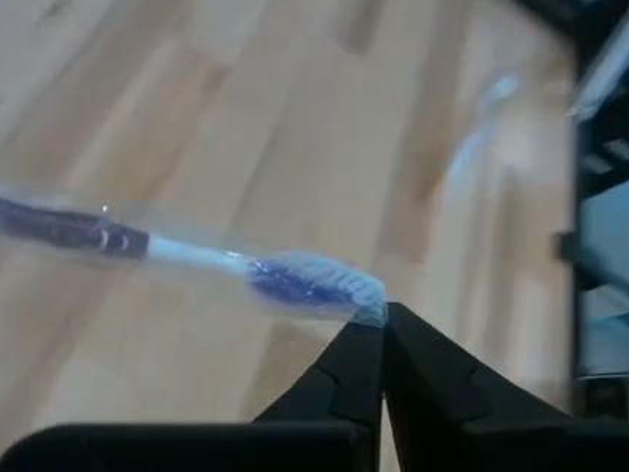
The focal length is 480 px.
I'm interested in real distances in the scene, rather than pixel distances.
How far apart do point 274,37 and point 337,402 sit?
33.5 centimetres

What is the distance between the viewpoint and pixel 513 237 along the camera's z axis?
15.07 inches

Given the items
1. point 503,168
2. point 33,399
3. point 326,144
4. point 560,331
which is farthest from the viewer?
point 503,168

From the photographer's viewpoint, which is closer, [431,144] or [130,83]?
[130,83]

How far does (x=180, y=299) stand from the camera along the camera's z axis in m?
0.258

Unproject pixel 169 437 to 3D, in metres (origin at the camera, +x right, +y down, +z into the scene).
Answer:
(-0.011, 0.015, 0.035)

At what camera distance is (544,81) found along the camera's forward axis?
486mm

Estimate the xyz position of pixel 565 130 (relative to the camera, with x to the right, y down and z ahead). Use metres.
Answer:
(0.257, -0.108, 0.471)

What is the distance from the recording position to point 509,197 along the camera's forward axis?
1.306ft

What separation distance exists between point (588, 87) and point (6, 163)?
20.69 inches

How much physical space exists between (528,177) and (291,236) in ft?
0.803

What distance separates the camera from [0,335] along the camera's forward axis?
0.723 ft

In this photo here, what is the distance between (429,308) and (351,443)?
30.0 cm

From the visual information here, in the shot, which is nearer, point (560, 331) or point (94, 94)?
point (94, 94)

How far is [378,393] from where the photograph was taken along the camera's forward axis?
6.6cm

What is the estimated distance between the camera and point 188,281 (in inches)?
10.36

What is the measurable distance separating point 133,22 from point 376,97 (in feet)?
0.588

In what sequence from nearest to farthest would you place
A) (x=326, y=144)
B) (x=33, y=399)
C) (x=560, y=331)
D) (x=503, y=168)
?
(x=33, y=399)
(x=326, y=144)
(x=560, y=331)
(x=503, y=168)

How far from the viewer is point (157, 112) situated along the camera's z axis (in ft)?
0.955

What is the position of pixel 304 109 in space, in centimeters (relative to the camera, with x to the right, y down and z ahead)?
(-0.6, -9.0, 33.8)

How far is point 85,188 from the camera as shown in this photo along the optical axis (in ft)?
0.846

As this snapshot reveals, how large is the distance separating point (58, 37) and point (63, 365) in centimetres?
18.6

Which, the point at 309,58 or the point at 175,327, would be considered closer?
the point at 175,327
